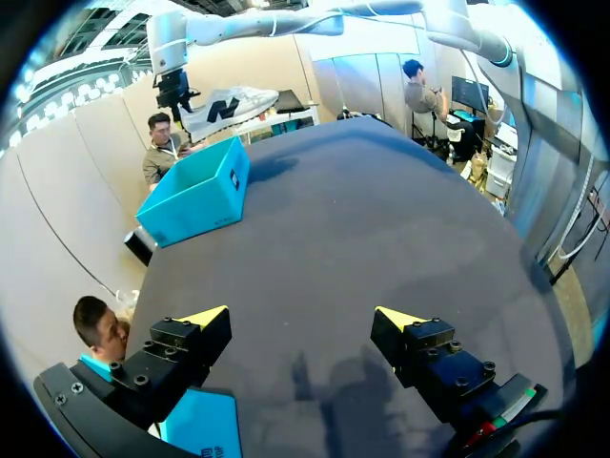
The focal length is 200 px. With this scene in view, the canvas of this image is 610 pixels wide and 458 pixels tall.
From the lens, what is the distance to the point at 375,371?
212mm

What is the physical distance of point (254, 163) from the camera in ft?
2.522

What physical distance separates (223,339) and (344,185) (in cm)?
48.4

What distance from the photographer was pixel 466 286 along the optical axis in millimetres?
247

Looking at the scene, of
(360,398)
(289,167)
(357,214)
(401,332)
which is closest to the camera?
(401,332)

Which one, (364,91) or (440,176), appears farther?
(364,91)

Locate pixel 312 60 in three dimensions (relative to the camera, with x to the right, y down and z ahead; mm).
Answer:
(91, -1722, 1454)

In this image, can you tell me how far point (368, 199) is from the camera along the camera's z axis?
452mm

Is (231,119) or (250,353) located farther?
(231,119)

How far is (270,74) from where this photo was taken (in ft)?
5.613

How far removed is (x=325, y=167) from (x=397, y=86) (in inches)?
78.13

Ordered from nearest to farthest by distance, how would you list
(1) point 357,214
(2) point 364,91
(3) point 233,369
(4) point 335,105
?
1. (3) point 233,369
2. (1) point 357,214
3. (2) point 364,91
4. (4) point 335,105

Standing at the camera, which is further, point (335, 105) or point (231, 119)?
point (335, 105)

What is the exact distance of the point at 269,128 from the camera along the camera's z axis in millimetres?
1988

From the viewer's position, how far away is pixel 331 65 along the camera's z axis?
5.141ft

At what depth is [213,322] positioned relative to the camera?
0.277 feet

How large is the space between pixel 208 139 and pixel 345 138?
222.4 cm

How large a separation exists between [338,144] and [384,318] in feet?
2.414

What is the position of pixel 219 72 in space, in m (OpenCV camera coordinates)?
(-0.971, -1.874, 1.639)

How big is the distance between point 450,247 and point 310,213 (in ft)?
1.035

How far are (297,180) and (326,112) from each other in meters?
1.923

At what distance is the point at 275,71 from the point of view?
5.508 ft

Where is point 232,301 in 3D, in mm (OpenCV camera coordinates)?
(-132, 125, 345)
